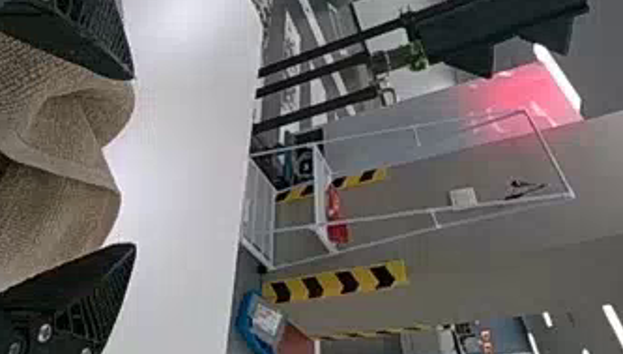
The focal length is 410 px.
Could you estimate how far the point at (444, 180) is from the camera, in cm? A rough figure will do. About 226 cm
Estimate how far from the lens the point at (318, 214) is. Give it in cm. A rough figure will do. About 203 cm
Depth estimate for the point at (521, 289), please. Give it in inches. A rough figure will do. About 86 in
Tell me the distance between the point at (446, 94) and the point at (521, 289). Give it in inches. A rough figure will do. About 48 in
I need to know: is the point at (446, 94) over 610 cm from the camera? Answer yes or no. No
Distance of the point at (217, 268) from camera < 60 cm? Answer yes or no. Yes
